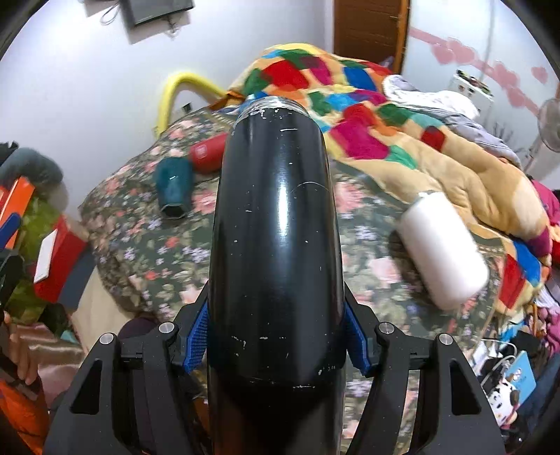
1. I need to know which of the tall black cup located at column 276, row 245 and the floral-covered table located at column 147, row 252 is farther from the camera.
The floral-covered table.
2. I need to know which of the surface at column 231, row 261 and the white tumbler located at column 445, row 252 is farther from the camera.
The white tumbler located at column 445, row 252.
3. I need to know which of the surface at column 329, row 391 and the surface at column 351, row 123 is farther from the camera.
The surface at column 351, row 123.
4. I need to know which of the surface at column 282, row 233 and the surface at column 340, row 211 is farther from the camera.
The surface at column 340, row 211.
